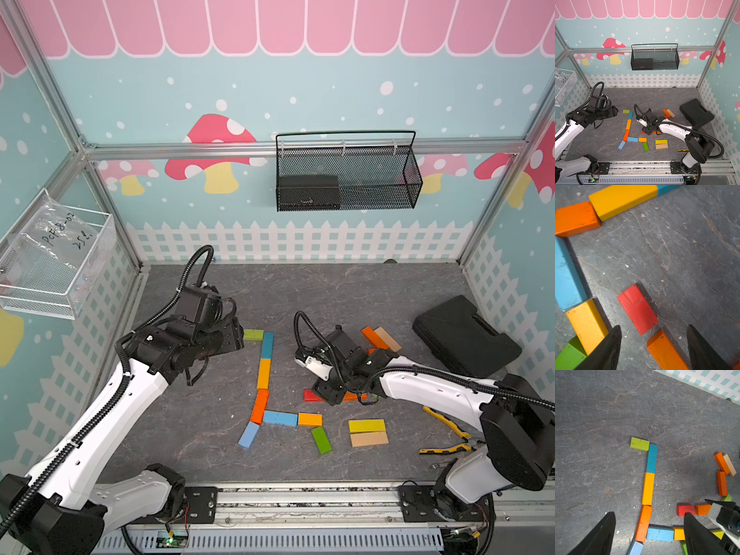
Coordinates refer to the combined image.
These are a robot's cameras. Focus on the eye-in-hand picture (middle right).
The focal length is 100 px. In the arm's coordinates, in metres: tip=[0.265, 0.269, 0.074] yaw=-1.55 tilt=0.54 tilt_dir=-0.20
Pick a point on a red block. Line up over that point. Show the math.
Red block: pixel (637, 309)
Spot straight below the gripper: (649, 316)
Error right in the image ≈ -0.017 m
Error up in the image ≈ 0.009 m
Image right, in the arm's axes = (cos(yaw), sin(yaw)) = (cos(-1.55), sin(-1.55)) = (0.021, -1.000)
Image up, in the arm's axes = (-sin(yaw), cos(yaw)) = (1.000, 0.021)
Move = error right × image right + error up × image up = -0.017 × (0.021, -1.000) + 0.009 × (1.000, 0.021) = (0.009, 0.017) m
New position = tip + move = (0.265, 0.269) + (0.009, 0.017) = (0.274, 0.286) m
Length of the move = √(0.009² + 0.017²) = 0.019 m
Already lined up (within 0.02 m)? 0.019 < 0.02, so yes
